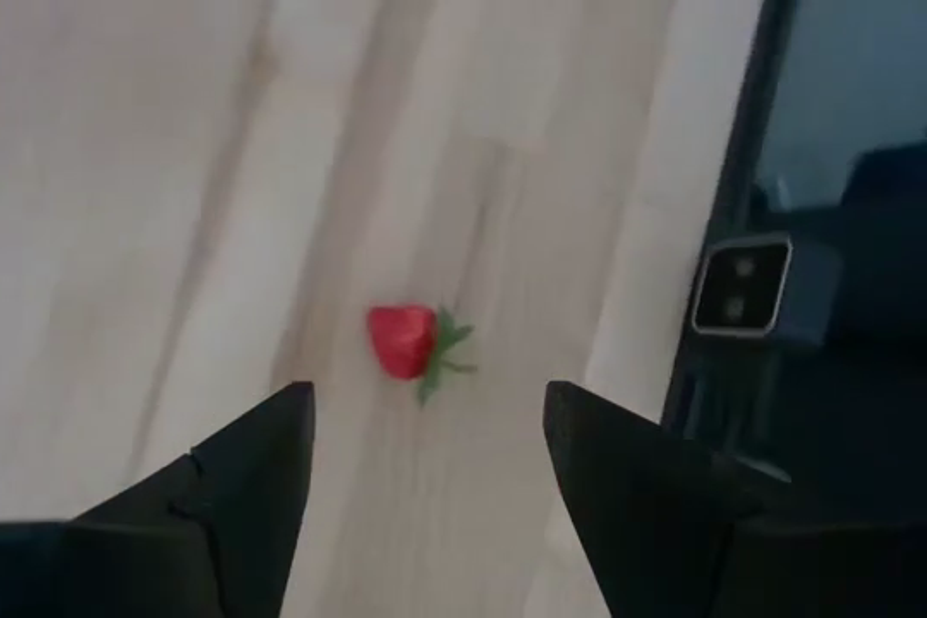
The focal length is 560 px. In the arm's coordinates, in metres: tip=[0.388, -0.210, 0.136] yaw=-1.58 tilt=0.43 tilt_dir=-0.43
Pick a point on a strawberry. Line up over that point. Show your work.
Strawberry: at (405, 340)
Spot straight below the gripper: (351, 370)
Error right in the picture ~ 0.019 m
Error up in the picture ~ 0.013 m
Picture right, in the arm's axes = (cos(yaw), sin(yaw)) = (cos(-1.58), sin(-1.58)) = (-0.009, -1.000)
Picture up, in the arm's axes = (-sin(yaw), cos(yaw)) = (1.000, -0.009)
Move = error right * picture right + error up * picture up = 0.019 * (-0.009, -1.000) + 0.013 * (1.000, -0.009) = (0.013, -0.019) m
Target = tip + move = (0.388, -0.210) + (0.013, -0.019) = (0.401, -0.229) m
Length of the move = sqrt(0.013**2 + (-0.019)**2) = 0.023 m
Lined up before the move (within 0.02 m)? 0.023 >= 0.02, so no
